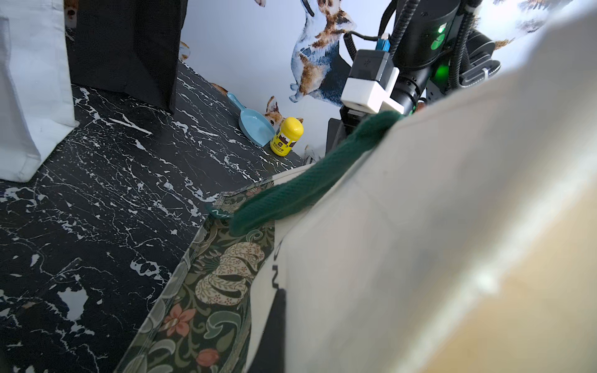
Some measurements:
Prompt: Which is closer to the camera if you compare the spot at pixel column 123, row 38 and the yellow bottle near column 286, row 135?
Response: spot at pixel column 123, row 38

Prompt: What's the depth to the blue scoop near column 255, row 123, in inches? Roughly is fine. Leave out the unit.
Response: 29

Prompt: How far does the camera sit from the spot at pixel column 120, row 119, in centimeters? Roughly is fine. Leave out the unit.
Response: 45

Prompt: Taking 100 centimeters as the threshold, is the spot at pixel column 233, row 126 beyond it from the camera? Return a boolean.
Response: False

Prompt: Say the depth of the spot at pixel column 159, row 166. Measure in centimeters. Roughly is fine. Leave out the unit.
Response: 45

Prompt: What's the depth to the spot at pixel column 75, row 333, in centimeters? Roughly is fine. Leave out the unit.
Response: 25

